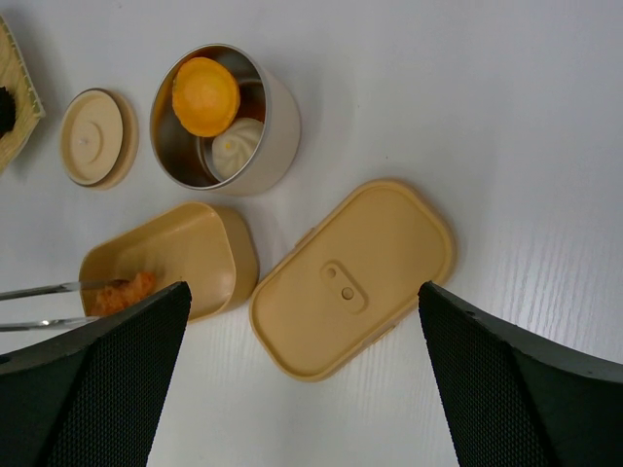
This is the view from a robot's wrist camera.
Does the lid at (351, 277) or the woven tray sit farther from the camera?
the woven tray
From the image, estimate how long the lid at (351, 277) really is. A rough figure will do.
0.18 meters
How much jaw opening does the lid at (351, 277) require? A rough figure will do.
0.10 meters
